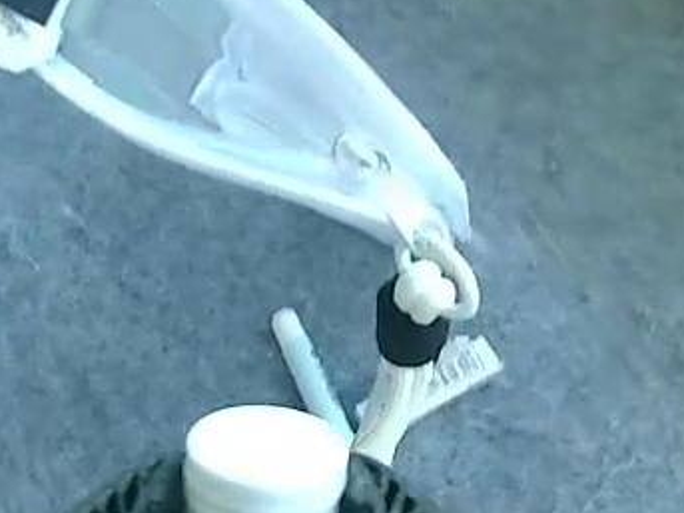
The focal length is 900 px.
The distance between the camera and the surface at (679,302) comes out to 15 inches.
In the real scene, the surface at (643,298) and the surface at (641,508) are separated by 4 inches, point to point.
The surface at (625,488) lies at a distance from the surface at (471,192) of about 6 inches.
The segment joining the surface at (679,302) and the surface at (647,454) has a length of 3 inches.
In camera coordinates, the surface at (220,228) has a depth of 15 inches.
